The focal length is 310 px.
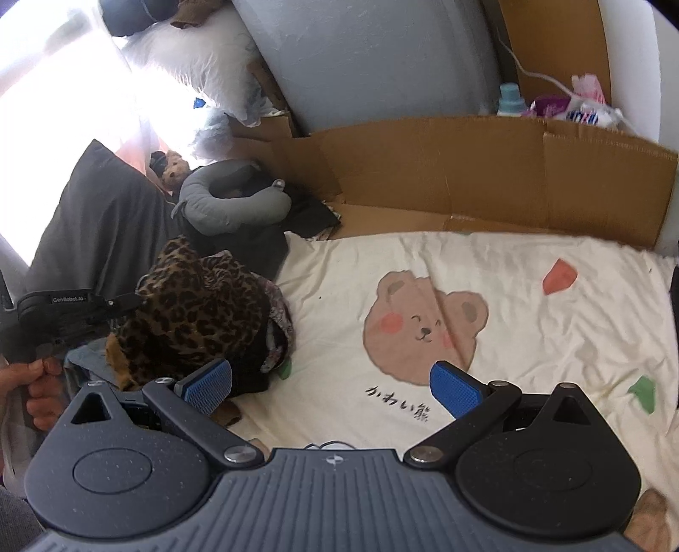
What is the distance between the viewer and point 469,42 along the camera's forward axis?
404 millimetres

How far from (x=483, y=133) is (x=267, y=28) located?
1.694 ft

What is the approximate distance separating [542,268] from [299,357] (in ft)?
1.472

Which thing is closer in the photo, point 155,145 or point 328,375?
point 328,375

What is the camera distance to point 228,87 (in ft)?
1.996

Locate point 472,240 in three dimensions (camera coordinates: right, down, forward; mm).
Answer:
(261, -86, 551)

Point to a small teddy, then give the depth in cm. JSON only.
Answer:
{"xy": [171, 168], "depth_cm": 74.2}

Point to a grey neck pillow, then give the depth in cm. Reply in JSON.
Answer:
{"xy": [229, 203], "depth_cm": 68.4}

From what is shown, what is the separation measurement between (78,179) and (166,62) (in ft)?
1.230

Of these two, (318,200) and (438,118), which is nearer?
(438,118)

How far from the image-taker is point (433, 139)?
20.68 inches

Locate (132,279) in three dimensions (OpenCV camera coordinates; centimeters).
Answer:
(-49.4, -1.6, 65.2)

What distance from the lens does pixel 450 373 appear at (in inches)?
4.48

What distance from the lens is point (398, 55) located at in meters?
0.459

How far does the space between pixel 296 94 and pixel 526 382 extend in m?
0.747

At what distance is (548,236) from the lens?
474 millimetres

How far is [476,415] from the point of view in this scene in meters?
0.067

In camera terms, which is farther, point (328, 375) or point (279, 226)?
point (279, 226)

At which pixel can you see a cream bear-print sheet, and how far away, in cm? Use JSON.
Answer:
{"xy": [530, 322], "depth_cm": 40.3}

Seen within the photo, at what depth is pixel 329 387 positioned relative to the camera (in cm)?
48.0

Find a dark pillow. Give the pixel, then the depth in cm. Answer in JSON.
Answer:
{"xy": [98, 228], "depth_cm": 58.4}
